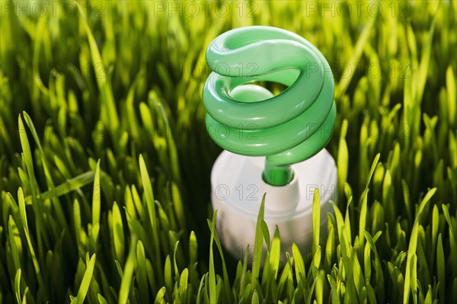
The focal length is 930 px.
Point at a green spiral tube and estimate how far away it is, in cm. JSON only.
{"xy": [259, 107], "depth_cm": 33.3}
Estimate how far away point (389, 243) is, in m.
0.371
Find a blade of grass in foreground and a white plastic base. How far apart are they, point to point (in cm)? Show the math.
Blade of grass in foreground: at (257, 247), depth ≈ 33.5 cm
White plastic base: at (278, 201), depth ≈ 36.5 cm
Gap across the image ≈ 1.7 cm
Depth gap = 36.5 − 33.5 = 3.0 cm
Straight-line distance = √(gap across the image² + depth gap²) = √(1.7² + 3.0²) = 3.4 cm
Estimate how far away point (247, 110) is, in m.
0.333
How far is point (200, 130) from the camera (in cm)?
43.6
